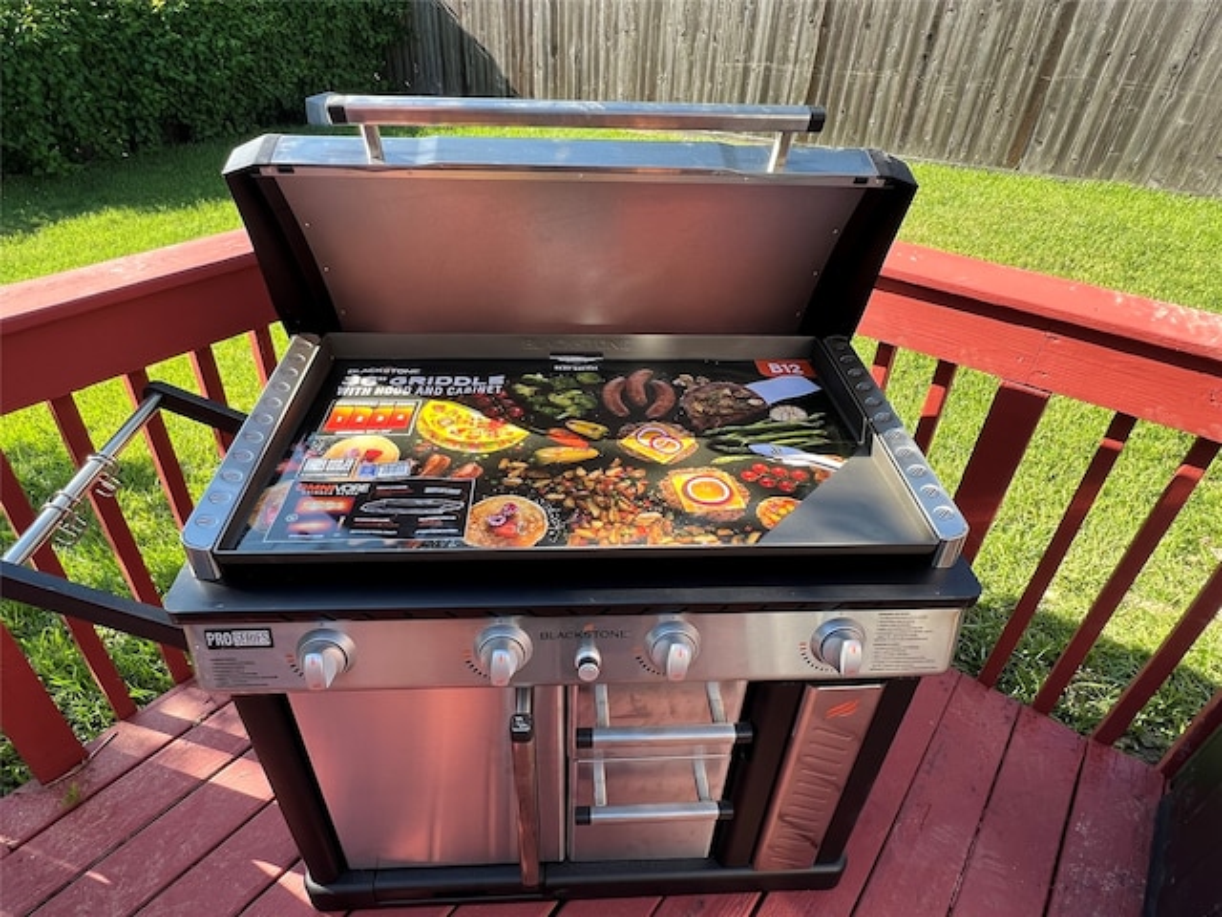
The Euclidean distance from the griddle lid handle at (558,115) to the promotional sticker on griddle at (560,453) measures 46 cm.
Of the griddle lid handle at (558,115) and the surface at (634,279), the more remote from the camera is the surface at (634,279).
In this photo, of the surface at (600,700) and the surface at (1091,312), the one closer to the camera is the surface at (600,700).
